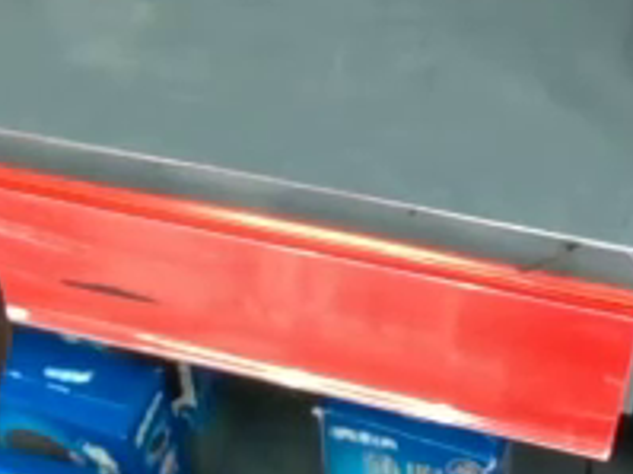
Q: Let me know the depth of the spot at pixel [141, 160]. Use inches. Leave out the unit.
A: 10.2
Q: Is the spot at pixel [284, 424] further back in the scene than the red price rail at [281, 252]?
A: Yes
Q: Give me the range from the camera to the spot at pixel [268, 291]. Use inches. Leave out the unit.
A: 9.9
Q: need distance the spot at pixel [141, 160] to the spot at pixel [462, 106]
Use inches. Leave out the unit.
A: 3.2
